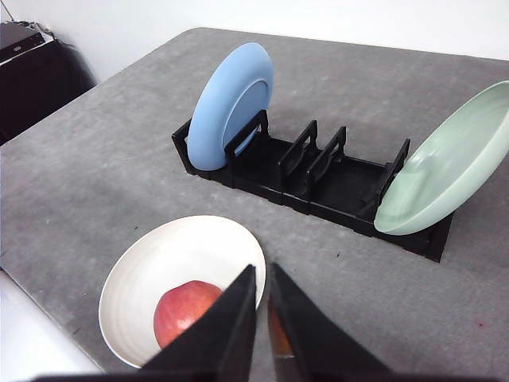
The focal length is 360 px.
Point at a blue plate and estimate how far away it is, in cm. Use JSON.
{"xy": [237, 91], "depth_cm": 46.6}
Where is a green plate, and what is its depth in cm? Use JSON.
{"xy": [455, 161], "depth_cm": 42.1}
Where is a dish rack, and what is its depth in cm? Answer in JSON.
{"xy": [329, 185], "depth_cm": 52.5}
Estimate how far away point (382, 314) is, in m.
0.38
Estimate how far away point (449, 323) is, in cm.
36.5
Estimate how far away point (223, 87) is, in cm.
44.8
